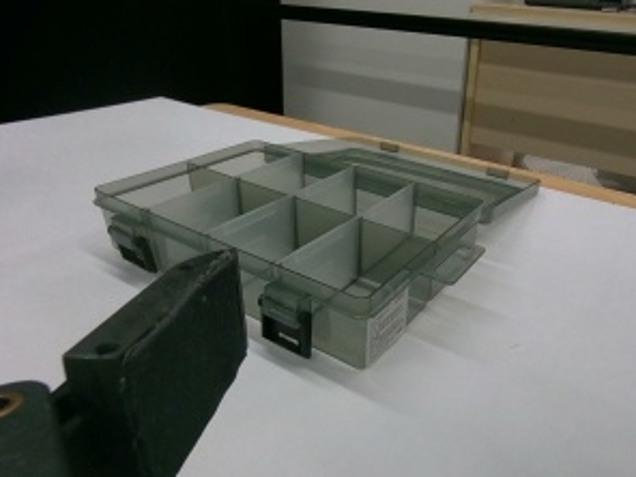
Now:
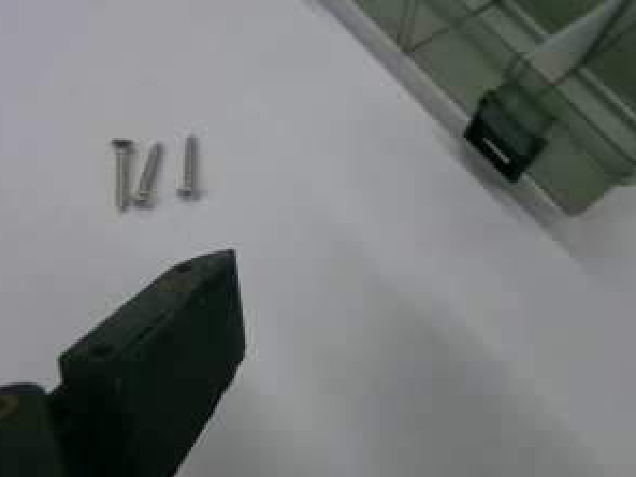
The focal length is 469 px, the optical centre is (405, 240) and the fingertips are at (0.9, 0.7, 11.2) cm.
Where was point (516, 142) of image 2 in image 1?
[291, 321]
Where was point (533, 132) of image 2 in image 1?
[295, 307]
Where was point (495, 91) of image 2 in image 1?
[267, 292]
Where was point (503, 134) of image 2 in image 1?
[280, 319]
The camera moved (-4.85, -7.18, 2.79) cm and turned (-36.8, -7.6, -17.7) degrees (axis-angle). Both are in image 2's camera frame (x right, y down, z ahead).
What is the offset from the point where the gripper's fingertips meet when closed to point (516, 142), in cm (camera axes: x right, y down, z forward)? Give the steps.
Same point in image 1: (291, 321)
Lens distortion: small
Without the rotation = (291, 321) rotated by (36.8, 7.6, 17.7) degrees = (376, -27)
Disparity in y = -27 - 142 = -169 px
Pixels from centre = -27 - 240 = -267 px
Depth = (focal length × move down - pixels from centre × move ahead) / disparity = (469 × (-7.18) - (-267) × 2.79) / (-169) = (-3367.42 - (-744.93)) / (-169) = -2622.49 / (-169) = 15.5 cm
Right of the camera = (x - centre x) × depth / focal length = (516 - 405) × 15.5 / 469 = 3.7 cm
Down from the camera = (y - centre y) × depth / focal length = (142 - 240) × 15.5 / 469 = -3.2 cm
Offset = (right, down, depth) - fingertips = (3.7, -3.2, 15.5) - (0.9, 0.7, 11.2) = (2.8, -3.9, 4.3) cm
Between the fingers? no
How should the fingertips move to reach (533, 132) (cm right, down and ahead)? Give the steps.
Same point in image 1: (295, 307)
Lens distortion: small
Without the rotation = (295, 307) rotated by (36.8, 7.6, 17.7) degrees = (384, -43)
Disparity in y = -43 - 132 = -175 px
Pixels from centre = -43 - 240 = -283 px
Depth = (focal length × move down - pixels from centre × move ahead) / disparity = (469 × (-7.18) - (-283) × 2.79) / (-175) = (-3367.42 - (-789.57)) / (-175) = -2577.85 / (-175) = 14.7 cm
Right of the camera = (x - centre x) × depth / focal length = (533 - 405) × 14.7 / 469 = 4.0 cm
Down from the camera = (y - centre y) × depth / focal length = (132 - 240) × 14.7 / 469 = -3.4 cm
Offset = (right, down, depth) - fingertips = (4.0, -3.4, 14.7) - (0.9, 0.7, 11.2) = (3.1, -4.1, 3.5) cm
Between the fingers? no
